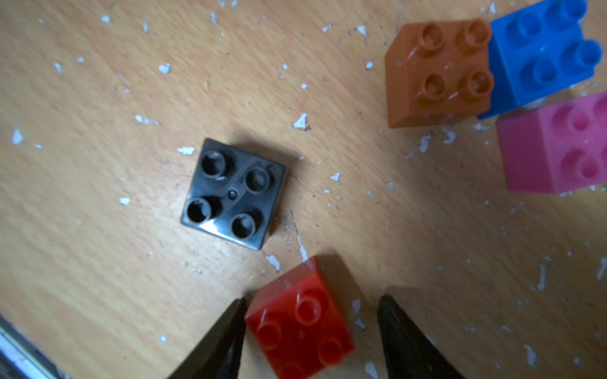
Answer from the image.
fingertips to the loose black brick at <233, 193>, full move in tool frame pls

The gripper should go 28 mm left, 51 mm up and 6 mm forward.

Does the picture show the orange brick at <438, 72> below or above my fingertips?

The orange brick at <438, 72> appears above the fingertips in the picture.

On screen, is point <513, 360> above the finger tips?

No.

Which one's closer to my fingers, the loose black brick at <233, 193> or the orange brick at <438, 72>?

closer: the loose black brick

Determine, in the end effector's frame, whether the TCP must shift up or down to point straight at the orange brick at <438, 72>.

In the gripper's own frame, the vertical direction toward the orange brick at <438, 72> is up.

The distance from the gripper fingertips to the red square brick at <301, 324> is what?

Looks like 19 mm.

